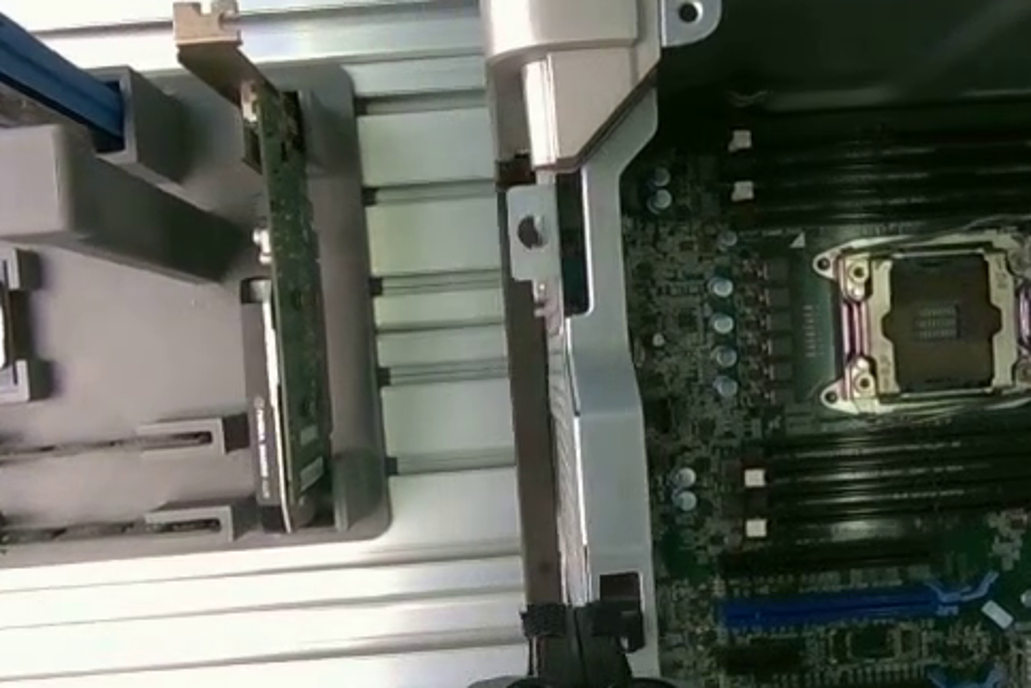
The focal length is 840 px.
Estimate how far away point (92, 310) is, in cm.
36.0
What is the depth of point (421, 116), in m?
0.369
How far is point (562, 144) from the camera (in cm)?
20.5
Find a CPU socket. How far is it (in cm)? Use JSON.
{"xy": [938, 308], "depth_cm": 35.2}
